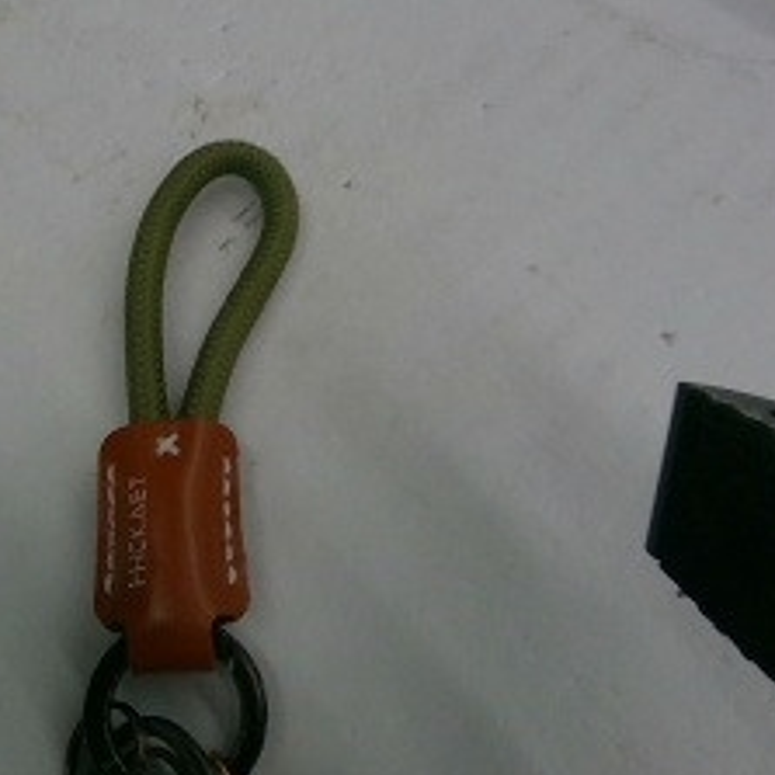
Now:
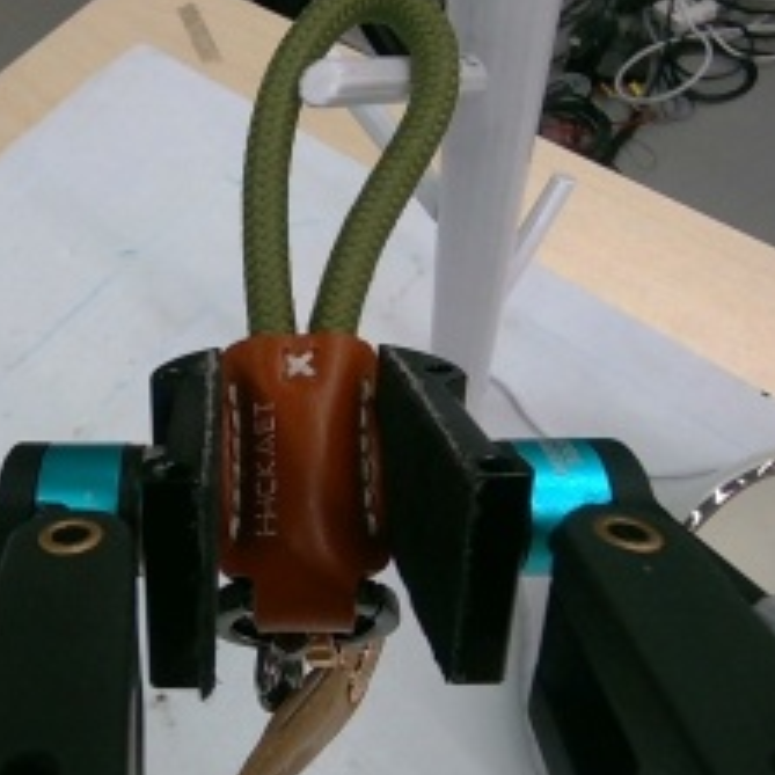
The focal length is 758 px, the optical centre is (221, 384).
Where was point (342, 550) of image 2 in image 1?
on the gripper
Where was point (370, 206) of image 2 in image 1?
moved
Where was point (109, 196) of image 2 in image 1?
out of view
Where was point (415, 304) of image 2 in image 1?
out of view
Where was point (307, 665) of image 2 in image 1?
moved
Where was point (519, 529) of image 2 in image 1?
on the gripper
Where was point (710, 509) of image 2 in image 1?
out of view
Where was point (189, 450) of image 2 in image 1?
on the gripper
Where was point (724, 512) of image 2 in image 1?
out of view
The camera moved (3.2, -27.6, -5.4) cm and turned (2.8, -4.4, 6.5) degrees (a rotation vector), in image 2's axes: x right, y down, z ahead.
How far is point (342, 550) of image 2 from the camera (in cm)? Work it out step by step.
Same point in image 1: it moves with the camera, so can't triangulate
Depth by eye ≈ 8.8 cm
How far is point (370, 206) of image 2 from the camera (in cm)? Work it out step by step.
Same point in image 1: it moved, so can't triangulate
Depth by eye ≈ 10.2 cm
